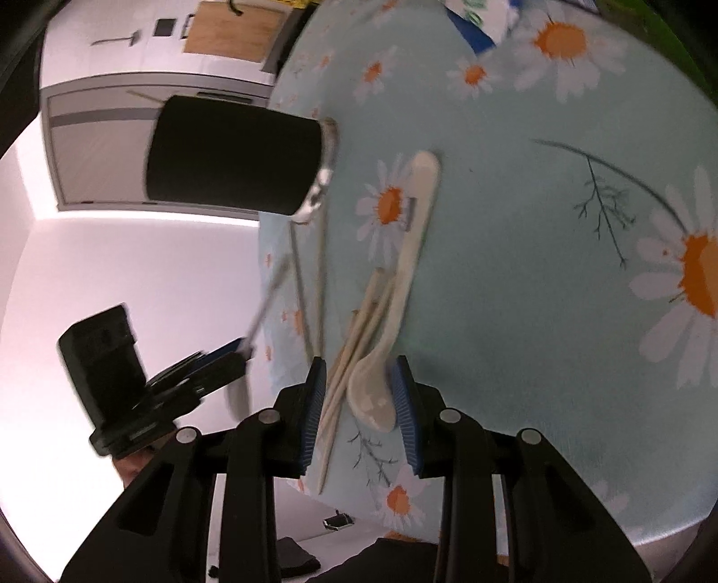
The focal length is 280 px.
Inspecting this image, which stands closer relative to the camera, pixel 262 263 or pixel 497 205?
pixel 497 205

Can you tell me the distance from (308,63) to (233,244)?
57.72 inches

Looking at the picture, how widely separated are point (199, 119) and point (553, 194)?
0.241m

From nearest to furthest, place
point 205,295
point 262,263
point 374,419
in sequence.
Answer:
1. point 374,419
2. point 262,263
3. point 205,295

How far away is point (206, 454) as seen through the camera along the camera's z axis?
0.066m

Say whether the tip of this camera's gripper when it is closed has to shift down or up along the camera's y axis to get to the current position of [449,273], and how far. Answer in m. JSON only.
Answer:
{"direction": "up", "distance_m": 0.047}

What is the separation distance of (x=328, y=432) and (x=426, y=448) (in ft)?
0.512

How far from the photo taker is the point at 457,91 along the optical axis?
4.13 inches

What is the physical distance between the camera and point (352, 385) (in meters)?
0.154

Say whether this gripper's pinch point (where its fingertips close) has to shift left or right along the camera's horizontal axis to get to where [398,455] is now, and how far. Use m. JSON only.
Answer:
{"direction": "right", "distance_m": 0.023}

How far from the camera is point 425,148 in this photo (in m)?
0.128

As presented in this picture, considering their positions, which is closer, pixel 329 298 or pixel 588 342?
pixel 588 342

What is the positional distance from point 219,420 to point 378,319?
4.480 feet

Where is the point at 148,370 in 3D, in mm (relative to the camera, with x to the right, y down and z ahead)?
(-1051, 367, 1068)

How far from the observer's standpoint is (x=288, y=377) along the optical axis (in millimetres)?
298

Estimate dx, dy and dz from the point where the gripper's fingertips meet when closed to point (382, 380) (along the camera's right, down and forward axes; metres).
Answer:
(0.013, 0.008, 0.013)

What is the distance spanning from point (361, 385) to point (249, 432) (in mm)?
86

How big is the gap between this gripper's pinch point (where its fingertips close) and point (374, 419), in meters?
0.035

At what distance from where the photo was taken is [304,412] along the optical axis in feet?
0.281

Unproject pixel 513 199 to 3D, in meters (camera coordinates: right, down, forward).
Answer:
(0.060, -0.037, 0.088)

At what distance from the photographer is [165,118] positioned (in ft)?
0.477

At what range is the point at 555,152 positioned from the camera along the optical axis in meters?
0.069

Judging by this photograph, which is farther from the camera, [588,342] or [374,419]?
[374,419]

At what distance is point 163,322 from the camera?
47.64 inches

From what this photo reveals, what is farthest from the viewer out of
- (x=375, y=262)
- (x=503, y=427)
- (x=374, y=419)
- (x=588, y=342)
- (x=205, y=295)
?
(x=205, y=295)

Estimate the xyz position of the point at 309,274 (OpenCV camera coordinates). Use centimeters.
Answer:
(-4.3, -2.2, 25.1)

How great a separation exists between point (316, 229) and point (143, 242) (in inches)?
65.02
